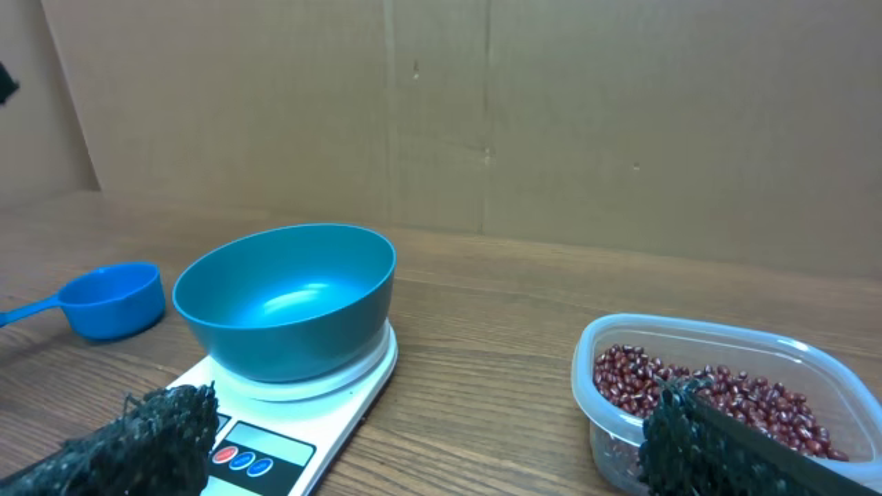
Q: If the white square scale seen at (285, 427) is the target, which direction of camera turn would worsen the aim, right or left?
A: right
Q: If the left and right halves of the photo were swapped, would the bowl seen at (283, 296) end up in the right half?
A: yes
